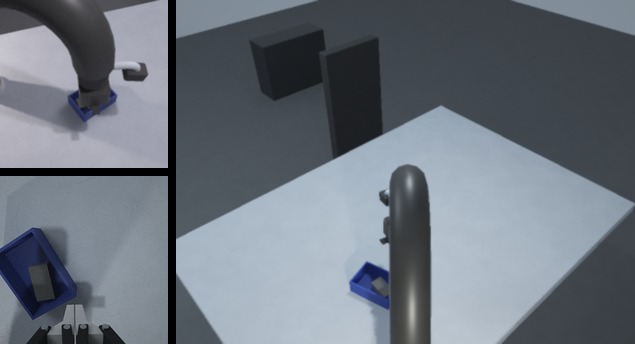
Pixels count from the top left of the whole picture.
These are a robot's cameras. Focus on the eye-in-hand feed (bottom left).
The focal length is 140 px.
**Is the point at (137, 216) more remote from the camera than the point at (132, 339)?**
nope

**The tray located at (19, 274): more than 0.14 meters from the lens or not?**
yep

**distance from camera to the block located at (43, 281)?**
0.204 meters

**Where along the depth axis is the point at (129, 265), counting from the camera?**
0.224 meters

**what depth is the point at (152, 233) at**
0.215 meters

**Where along the depth axis is the point at (159, 209), counting from the camera?**
0.209 meters

